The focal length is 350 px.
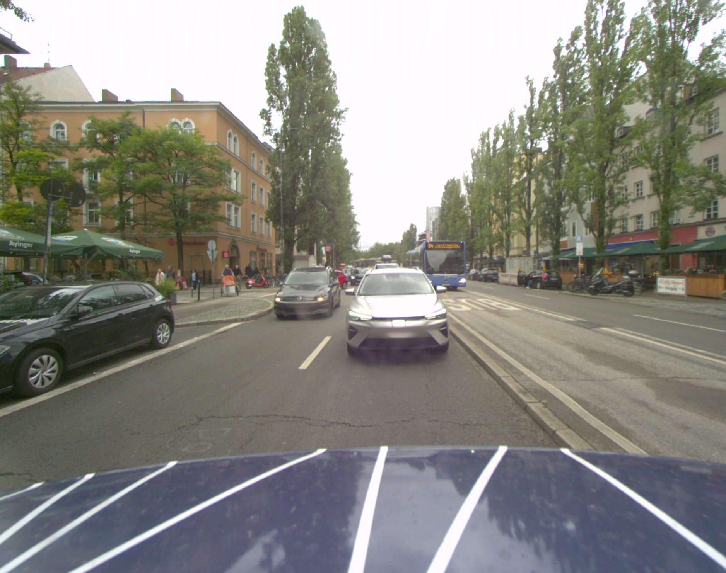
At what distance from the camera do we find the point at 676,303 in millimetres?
14280

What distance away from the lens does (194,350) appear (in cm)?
786

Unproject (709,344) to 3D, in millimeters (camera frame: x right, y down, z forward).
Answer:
(7277, 1214, 6988)

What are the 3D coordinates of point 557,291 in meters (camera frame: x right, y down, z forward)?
(13.31, 0.34, 23.24)

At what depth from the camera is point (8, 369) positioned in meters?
4.52

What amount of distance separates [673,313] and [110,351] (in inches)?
653

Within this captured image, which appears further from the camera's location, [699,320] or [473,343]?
[699,320]

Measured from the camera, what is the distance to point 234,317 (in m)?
12.2

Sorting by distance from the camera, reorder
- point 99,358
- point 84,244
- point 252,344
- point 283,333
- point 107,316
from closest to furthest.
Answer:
point 99,358, point 107,316, point 252,344, point 283,333, point 84,244

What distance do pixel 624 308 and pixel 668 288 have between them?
365 centimetres

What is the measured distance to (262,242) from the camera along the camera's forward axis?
45.0 m

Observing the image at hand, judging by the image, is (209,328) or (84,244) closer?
(209,328)

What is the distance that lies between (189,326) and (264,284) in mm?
17508

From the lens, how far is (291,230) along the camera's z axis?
34.1 m

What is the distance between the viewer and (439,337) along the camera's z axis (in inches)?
224

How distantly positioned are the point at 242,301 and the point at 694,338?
1615 centimetres

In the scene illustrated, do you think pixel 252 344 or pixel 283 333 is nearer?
pixel 252 344

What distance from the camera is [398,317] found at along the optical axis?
18.5 feet

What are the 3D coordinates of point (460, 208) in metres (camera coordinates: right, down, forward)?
(21.80, -17.45, 76.41)

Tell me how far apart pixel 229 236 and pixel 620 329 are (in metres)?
33.8

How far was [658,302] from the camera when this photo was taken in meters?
14.8

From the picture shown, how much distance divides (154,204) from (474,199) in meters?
43.1

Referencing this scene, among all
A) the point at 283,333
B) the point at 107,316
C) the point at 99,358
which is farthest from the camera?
the point at 283,333
